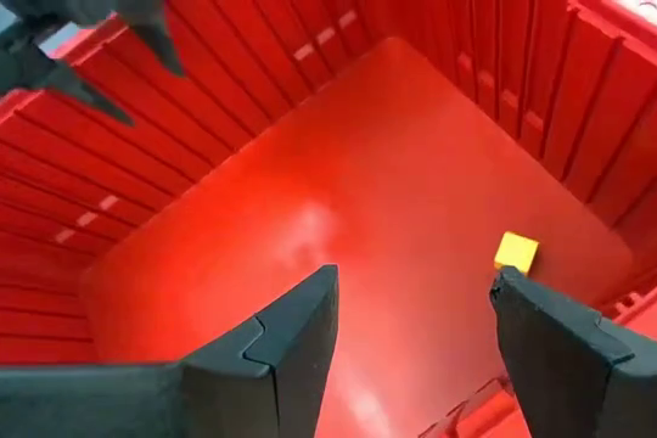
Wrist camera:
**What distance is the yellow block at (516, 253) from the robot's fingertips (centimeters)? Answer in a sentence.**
Measured at the fingertips, my distance to the yellow block at (516, 253) is 19.3 cm.

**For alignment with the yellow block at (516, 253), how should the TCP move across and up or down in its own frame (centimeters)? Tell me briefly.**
You'd move 8.2 cm to the right and 6.8 cm down.

